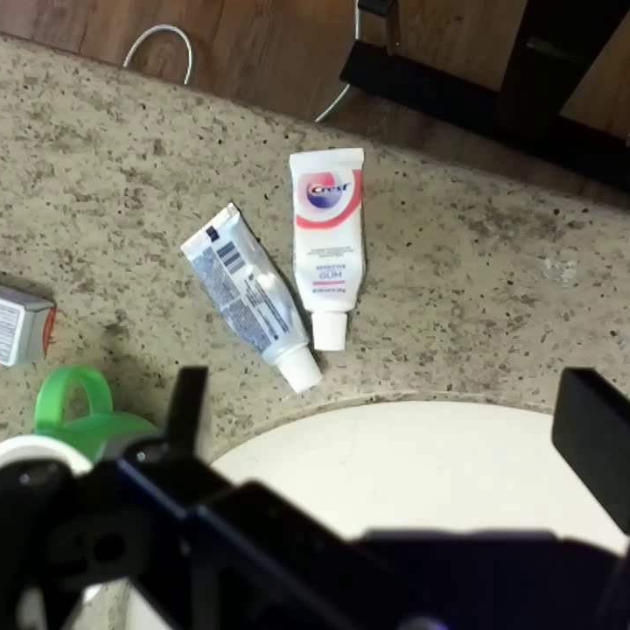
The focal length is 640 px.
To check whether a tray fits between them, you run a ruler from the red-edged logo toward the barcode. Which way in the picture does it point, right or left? Left.
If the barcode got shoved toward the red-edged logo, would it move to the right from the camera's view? Yes.
